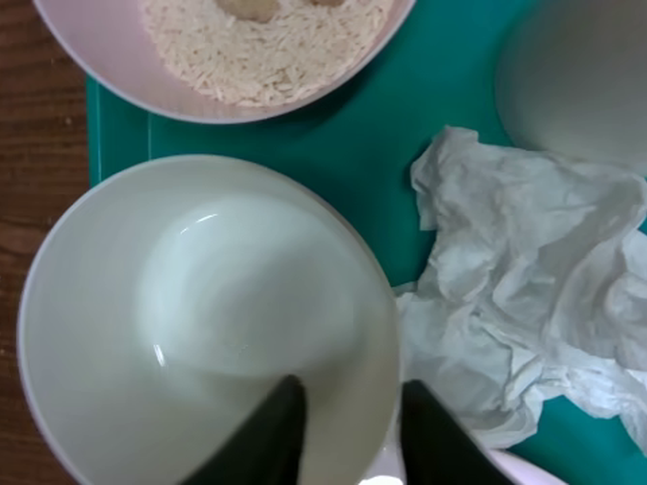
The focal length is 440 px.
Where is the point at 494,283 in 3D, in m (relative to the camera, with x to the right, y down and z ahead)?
(0.055, 0.013, 0.138)

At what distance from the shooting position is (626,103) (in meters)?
0.092

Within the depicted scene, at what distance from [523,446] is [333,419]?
0.084 m

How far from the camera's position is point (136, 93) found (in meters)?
0.130

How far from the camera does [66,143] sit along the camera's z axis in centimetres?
18.6

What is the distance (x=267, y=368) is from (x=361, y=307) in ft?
0.155

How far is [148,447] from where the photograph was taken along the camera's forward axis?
0.458 feet

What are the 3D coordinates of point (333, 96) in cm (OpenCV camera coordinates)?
(0.4, -5.5, 16.4)

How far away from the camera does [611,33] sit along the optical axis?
88 mm

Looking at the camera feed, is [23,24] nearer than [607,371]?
No

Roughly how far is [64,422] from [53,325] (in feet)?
0.093

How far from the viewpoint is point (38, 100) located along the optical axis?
185 millimetres

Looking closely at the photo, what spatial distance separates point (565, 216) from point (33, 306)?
15.5cm

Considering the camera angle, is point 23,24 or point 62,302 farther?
point 23,24

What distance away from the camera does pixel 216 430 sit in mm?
153

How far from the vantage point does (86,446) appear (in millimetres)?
130

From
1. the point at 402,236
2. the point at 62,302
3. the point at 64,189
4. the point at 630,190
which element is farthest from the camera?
the point at 64,189

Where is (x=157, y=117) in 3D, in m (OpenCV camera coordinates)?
(-0.064, -0.048, 0.174)

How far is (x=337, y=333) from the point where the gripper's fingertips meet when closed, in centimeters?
5.6

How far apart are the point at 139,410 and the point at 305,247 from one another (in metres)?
0.075

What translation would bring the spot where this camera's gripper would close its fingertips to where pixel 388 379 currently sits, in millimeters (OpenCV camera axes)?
(14, 7, 34)

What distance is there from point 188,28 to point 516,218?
0.418ft

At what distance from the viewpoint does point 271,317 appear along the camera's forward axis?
160 millimetres

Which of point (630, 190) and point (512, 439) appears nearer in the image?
point (630, 190)

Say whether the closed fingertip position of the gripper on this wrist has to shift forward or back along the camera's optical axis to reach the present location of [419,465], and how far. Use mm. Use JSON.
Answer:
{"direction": "back", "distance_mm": 23}

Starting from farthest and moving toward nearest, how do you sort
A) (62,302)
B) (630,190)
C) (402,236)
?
(402,236) > (62,302) > (630,190)

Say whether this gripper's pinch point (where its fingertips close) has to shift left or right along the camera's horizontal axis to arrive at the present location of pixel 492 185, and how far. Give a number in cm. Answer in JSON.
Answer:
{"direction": "right", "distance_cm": 4.4}
